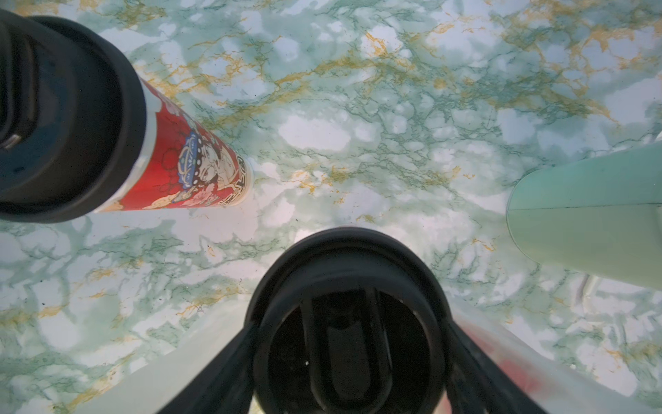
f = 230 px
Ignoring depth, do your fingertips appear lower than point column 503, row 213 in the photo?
yes
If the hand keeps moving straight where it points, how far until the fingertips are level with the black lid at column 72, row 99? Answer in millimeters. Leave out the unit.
37
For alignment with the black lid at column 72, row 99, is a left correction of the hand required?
yes
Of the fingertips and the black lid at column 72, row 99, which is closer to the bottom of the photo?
the fingertips
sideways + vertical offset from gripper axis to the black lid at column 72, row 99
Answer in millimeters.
111 left, then 81 up
